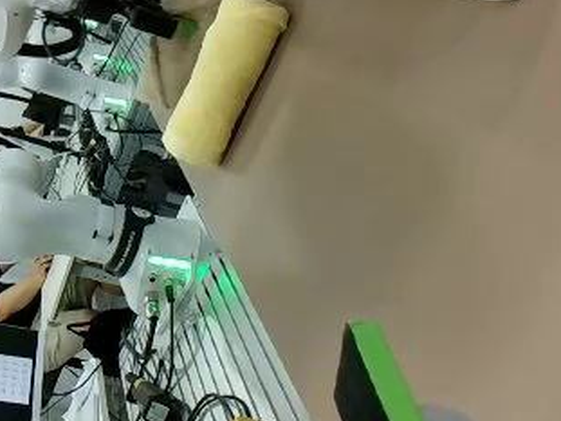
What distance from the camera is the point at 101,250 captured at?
1087 millimetres

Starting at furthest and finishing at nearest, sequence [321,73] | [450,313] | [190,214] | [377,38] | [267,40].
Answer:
[190,214]
[267,40]
[321,73]
[377,38]
[450,313]

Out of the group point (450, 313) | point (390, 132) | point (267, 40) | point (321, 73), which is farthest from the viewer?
point (267, 40)

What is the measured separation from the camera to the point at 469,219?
0.404 metres

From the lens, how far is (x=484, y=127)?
415 mm

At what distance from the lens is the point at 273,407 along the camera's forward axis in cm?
80.3

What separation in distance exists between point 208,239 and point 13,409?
1.936 feet

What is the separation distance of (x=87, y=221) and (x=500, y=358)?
2.764 ft

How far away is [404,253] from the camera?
451 millimetres

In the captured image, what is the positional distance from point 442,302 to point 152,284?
0.789 metres

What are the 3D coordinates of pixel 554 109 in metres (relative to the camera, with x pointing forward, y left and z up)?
(0.364, -0.165, 0.057)

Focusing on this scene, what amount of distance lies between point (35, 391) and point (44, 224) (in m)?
0.521

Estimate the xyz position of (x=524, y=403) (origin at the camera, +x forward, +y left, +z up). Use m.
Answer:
(0.324, -0.132, -0.102)

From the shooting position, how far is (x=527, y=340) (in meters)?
0.337

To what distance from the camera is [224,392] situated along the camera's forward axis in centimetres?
92.7

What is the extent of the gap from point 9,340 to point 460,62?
1.268m

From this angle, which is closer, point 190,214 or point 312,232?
point 312,232

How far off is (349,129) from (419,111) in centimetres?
9.4

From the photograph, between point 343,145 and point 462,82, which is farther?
point 343,145

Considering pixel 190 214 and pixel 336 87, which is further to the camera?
pixel 190 214

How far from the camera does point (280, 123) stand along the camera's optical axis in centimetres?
68.9

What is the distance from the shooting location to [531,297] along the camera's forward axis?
0.343 meters

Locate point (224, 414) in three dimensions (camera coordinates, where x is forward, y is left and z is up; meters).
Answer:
(0.894, 0.072, -0.288)
